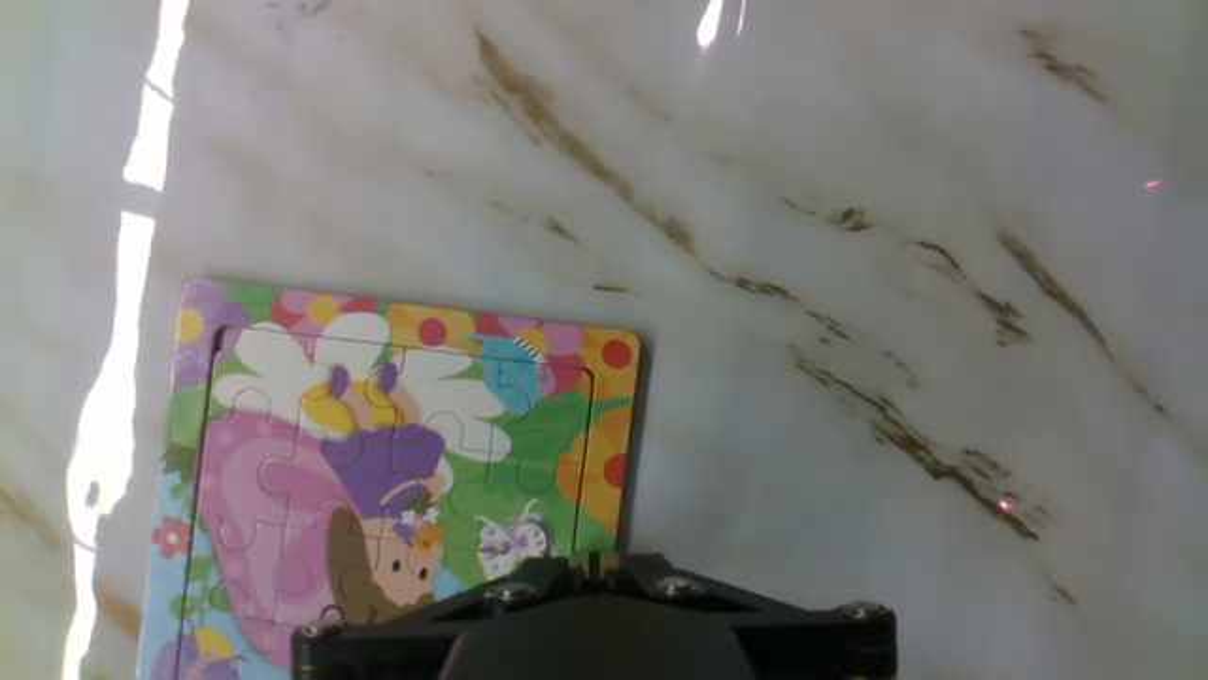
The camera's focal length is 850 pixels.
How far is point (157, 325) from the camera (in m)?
0.279
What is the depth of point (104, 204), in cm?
28.1
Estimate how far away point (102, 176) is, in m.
0.281
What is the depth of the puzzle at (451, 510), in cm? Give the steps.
Physical size ≈ 14.7 cm
Edges: (162, 477), (616, 530)
Size in pixels = √((616 − 162)² + (530 − 477)²) = 457 px
Depth = focal length × physical size / size in pixels = 850 × 14.7 / 457 = 27.3 cm
